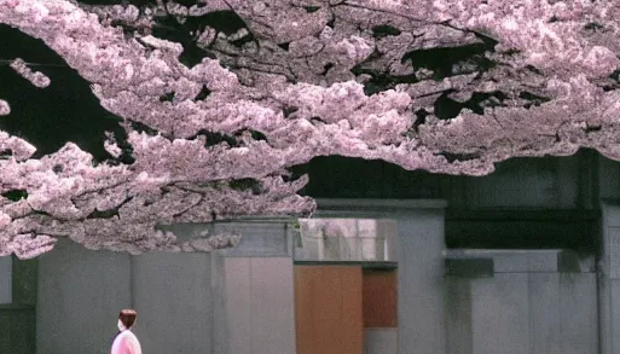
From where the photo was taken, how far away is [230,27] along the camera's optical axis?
14037 millimetres

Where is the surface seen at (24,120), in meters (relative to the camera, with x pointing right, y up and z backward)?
(-3.61, 0.72, -17.07)

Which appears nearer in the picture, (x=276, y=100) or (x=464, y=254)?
(x=276, y=100)

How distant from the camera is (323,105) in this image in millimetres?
10951

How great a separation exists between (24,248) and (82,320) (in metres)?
7.78

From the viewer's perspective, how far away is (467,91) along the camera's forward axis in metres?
15.1

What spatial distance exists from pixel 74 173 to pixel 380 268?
12.7 m

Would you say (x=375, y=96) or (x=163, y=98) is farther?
(x=163, y=98)

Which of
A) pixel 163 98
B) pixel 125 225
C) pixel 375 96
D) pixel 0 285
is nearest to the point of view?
pixel 375 96

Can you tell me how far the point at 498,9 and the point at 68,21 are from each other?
348 centimetres

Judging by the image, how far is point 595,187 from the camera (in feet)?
87.9

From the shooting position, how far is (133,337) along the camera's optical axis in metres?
14.8

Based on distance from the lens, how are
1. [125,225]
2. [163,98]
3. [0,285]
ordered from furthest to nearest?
[0,285], [125,225], [163,98]

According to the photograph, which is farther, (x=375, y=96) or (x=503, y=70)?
(x=503, y=70)

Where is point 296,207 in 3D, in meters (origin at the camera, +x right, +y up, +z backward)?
(-0.20, -0.45, -19.82)

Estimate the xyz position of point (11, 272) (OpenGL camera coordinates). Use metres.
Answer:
(-5.21, -1.67, -23.57)

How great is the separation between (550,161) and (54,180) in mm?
16159

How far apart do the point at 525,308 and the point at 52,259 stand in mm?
9163

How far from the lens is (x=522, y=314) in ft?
85.4

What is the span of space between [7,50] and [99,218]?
112 inches

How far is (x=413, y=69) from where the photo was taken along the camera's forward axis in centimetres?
1545

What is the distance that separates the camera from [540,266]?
26.4m

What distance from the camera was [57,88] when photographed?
1701cm
